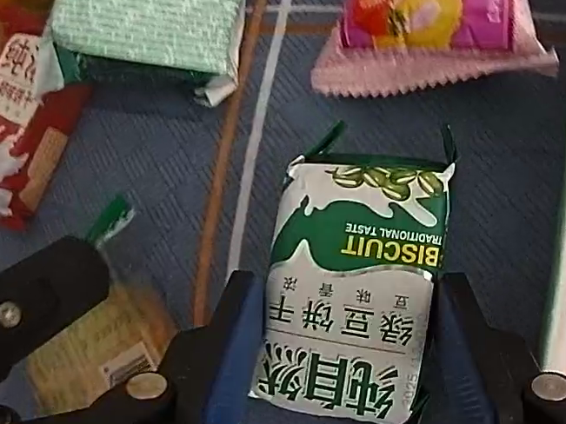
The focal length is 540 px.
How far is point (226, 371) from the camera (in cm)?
8.4
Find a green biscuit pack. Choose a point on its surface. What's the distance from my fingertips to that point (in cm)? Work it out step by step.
Where the fingertips would meet: at (345, 292), depth ≈ 12.9 cm
Green biscuit pack: at (358, 228), depth ≈ 12.1 cm
Ahead = object depth - fingertip depth = 12.1 - 12.9 = -0.8 cm
Right of the fingertips ≈ 0.3 cm
Down from the fingertips ≈ -1.8 cm
Total distance = √(ahead² + right² + down²) = √((-0.8)² + 0.3² + (-1.8)²) = 2.0 cm
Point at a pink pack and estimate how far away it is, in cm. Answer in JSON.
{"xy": [436, 9], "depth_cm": 12.8}
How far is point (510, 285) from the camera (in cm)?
13.3
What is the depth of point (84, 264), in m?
0.121
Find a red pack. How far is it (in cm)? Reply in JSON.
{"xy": [10, 138], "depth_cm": 16.0}
